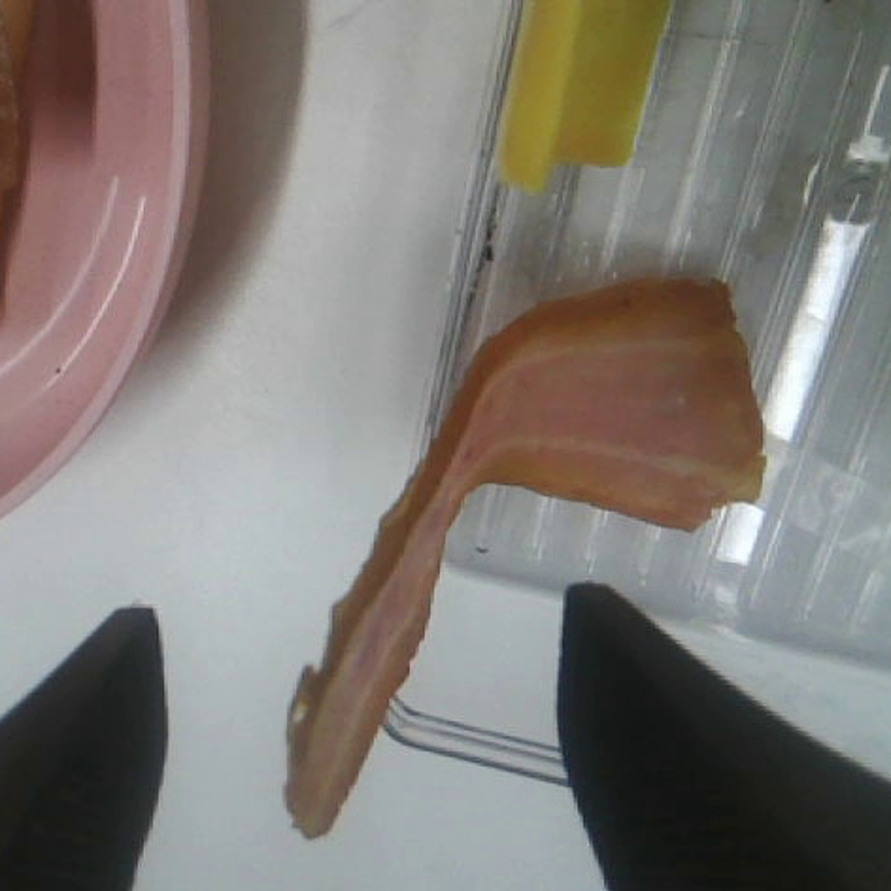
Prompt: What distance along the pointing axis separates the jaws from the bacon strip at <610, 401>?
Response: 2.5 inches or so.

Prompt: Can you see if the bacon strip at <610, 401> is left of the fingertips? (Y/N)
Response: N.

